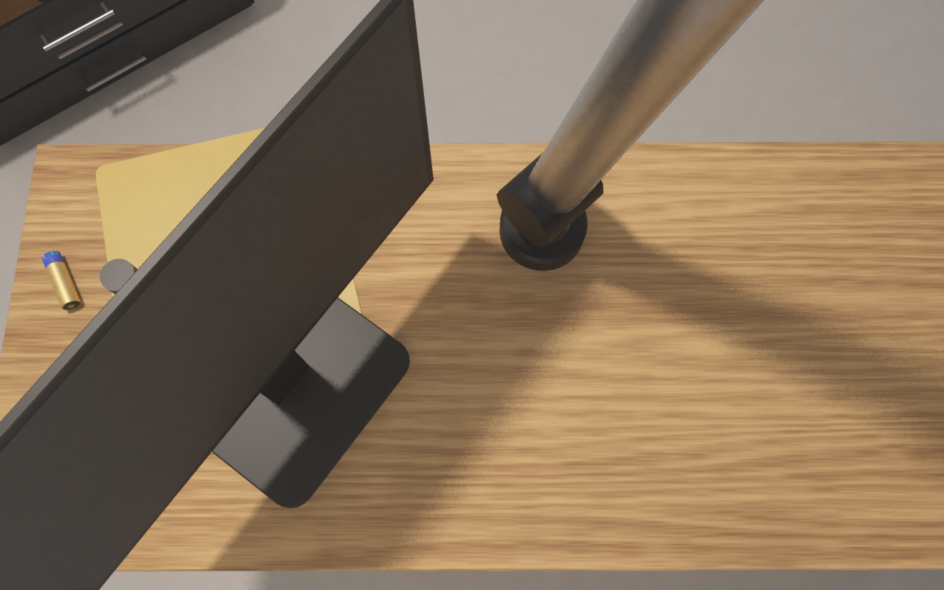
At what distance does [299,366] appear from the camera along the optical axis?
0.863 meters

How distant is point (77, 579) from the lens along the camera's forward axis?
26.22 inches

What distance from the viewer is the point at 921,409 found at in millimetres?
894

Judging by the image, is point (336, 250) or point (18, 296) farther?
point (18, 296)

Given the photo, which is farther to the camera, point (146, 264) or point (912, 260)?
point (912, 260)

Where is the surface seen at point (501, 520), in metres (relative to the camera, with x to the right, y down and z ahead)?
(0.032, 0.244, 0.860)

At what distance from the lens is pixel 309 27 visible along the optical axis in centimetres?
204.9

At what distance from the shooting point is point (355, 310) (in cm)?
91.8

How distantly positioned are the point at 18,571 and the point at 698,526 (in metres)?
0.640

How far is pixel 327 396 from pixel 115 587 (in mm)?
1082

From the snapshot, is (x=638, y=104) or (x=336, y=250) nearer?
(x=638, y=104)

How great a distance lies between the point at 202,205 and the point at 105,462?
0.222 metres

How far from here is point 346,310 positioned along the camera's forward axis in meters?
0.917

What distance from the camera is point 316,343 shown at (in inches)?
35.65

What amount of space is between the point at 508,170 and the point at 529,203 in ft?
0.602

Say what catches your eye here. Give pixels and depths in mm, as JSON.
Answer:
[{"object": "monitor", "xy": [229, 328], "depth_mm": 626}]

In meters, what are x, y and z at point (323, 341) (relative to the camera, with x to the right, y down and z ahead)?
(-0.169, 0.053, 0.906)

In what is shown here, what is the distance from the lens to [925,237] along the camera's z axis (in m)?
0.954
